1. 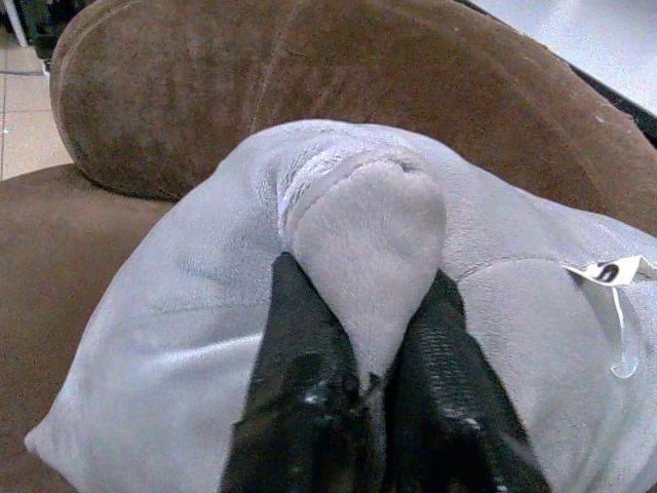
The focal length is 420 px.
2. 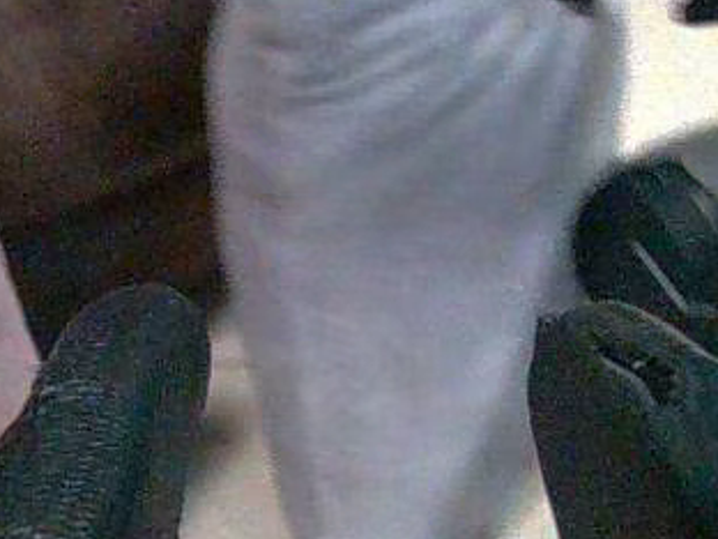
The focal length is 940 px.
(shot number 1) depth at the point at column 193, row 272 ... 13 centimetres
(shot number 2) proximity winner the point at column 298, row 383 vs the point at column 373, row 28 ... the point at column 373, row 28
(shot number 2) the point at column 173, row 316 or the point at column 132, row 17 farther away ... the point at column 132, row 17
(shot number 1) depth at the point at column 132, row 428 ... 13 centimetres
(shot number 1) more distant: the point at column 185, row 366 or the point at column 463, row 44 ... the point at column 463, row 44
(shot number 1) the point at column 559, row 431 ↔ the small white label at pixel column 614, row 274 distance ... 4 centimetres
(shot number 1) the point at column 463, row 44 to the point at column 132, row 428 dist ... 42 centimetres
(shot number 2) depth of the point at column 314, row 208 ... 36 centimetres
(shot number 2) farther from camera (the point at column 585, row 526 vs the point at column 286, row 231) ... the point at column 286, row 231
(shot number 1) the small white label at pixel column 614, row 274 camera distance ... 11 centimetres
